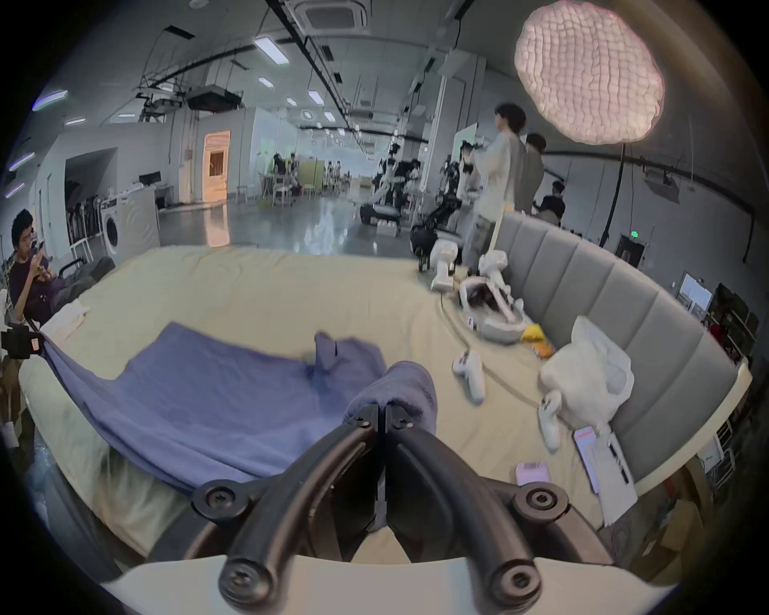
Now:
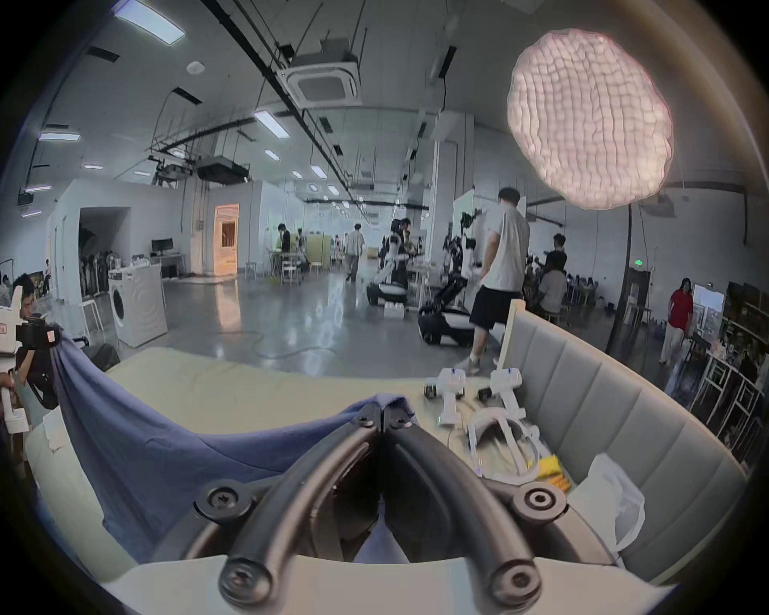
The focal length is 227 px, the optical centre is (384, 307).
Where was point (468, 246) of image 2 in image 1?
[465, 170]
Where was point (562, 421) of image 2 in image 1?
[545, 295]
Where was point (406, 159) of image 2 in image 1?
[409, 91]
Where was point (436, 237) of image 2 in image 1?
[433, 168]
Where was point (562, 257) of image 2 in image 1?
[560, 205]
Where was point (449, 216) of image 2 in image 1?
[449, 148]
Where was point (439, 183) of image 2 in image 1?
[442, 117]
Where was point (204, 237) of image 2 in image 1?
[193, 166]
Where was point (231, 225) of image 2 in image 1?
[219, 154]
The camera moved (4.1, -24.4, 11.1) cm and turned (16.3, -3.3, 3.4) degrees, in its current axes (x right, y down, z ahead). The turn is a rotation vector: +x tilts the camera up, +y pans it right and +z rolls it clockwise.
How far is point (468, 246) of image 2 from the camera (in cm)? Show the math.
In image 1: (465, 170)
Lens distortion: too large to triangulate
Estimated depth ≈ 222.7 cm
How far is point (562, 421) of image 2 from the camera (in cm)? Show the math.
In image 1: (545, 295)
Lens distortion: too large to triangulate
Estimated depth ≈ 51.4 cm
